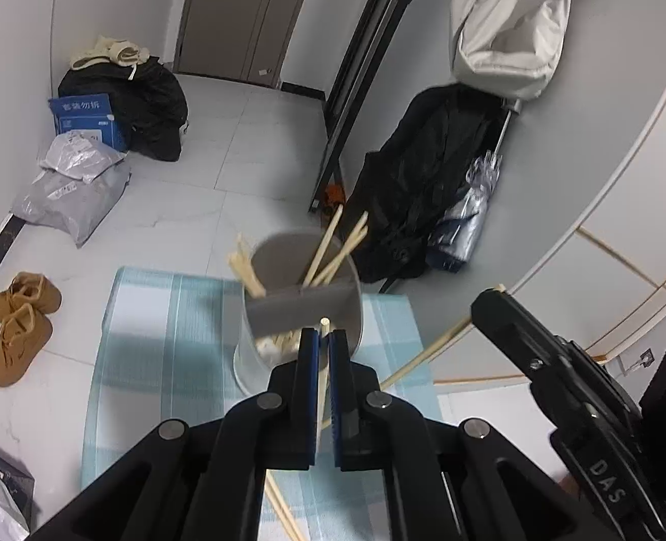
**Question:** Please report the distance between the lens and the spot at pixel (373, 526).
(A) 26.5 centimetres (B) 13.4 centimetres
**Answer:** A

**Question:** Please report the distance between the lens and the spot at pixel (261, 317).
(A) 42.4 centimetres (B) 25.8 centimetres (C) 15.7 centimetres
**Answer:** B

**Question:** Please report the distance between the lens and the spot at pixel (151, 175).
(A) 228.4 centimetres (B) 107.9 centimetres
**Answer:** B

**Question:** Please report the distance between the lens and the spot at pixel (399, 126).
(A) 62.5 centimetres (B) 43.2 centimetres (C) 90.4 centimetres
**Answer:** A

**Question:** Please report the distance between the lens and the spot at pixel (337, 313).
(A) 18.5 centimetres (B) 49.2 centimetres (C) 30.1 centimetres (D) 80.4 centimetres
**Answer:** C

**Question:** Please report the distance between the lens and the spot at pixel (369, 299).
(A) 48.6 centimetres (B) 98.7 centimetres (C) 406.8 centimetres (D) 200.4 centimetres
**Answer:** A

